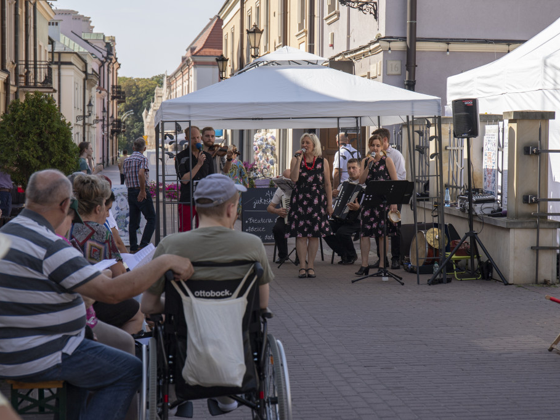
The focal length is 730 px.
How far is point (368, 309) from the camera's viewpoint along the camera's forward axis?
324 inches

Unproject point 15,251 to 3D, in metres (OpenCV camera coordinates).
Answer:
(-1.25, 0.20, 3.46)

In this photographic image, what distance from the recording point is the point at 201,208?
386 centimetres

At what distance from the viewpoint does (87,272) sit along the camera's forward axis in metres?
3.50

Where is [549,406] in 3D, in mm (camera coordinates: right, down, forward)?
(1866, 1357, 5023)

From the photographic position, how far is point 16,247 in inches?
136

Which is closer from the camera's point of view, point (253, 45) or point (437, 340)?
point (437, 340)

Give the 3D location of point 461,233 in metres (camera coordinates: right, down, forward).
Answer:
(2.81, 0.36, 11.27)

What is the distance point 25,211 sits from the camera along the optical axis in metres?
3.66

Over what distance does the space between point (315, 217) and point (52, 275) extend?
6.91m

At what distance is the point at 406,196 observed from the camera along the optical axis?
389 inches

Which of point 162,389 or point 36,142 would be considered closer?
point 162,389

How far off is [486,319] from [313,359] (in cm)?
247

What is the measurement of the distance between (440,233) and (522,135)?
182 cm

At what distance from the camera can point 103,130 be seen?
74383 mm

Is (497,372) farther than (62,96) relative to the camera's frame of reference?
No

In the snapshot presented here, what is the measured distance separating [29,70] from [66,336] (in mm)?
32188

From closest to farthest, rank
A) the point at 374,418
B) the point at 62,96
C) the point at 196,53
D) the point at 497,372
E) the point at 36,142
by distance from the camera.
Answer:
1. the point at 374,418
2. the point at 497,372
3. the point at 36,142
4. the point at 62,96
5. the point at 196,53

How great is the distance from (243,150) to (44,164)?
15.7m

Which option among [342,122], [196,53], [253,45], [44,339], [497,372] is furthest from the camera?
[196,53]

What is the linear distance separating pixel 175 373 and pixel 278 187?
25.4 ft

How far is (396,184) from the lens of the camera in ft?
31.9

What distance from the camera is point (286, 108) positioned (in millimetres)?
9656
